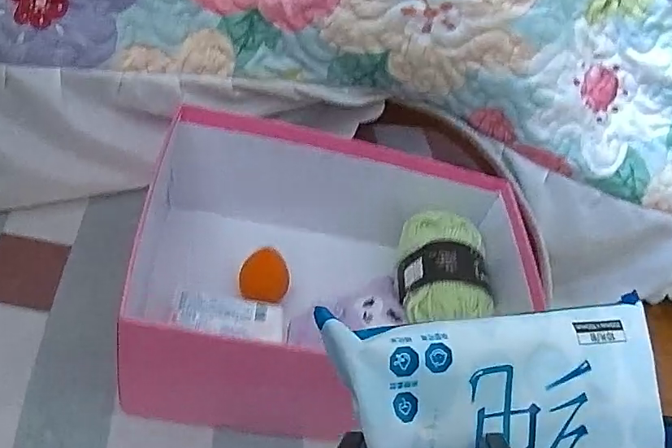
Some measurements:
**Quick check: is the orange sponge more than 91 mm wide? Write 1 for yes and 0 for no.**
0

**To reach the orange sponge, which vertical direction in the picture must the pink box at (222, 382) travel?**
up

